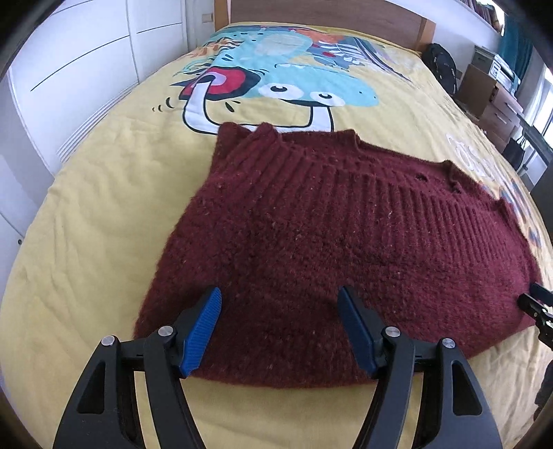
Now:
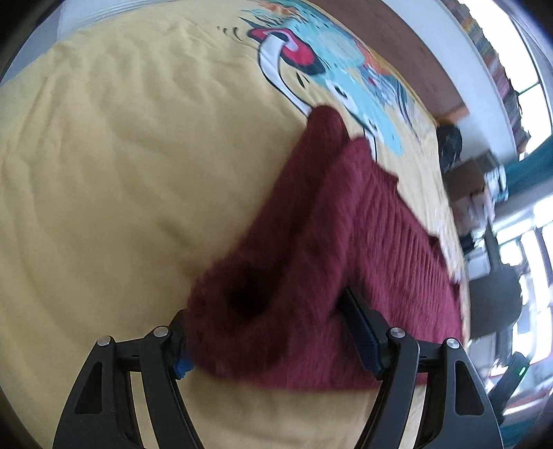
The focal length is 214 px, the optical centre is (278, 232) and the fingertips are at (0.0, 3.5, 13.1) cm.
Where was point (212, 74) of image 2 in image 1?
[149, 157]
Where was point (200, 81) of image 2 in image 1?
[142, 169]
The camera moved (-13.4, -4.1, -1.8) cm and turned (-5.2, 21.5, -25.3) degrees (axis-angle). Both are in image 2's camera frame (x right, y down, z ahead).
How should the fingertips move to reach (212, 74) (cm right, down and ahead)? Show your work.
Same point in image 1: (149, 157)
Lens distortion: too large to triangulate
Depth ~ 20.2 cm
Right of the camera ~ -8.3 cm
Down from the camera ~ -19.6 cm
From the fingertips = (right, down, depth) - fingertips = (-8.3, -19.6, 20.2) - (0.0, 3.5, 13.1) = (-8.3, -23.1, 7.1) cm
Would closing now pinch that exact spot? no
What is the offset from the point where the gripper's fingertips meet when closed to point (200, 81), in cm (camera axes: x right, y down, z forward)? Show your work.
Same point in image 1: (142, 169)
Lens distortion: too large to triangulate
Depth ~ 18.9 cm
Right of the camera ~ -9.0 cm
Down from the camera ~ -17.4 cm
From the fingertips = (right, down, depth) - fingertips = (-9.0, -17.4, 18.9) - (0.0, 3.5, 13.1) = (-9.0, -20.9, 5.8) cm
Would closing now pinch that exact spot? no
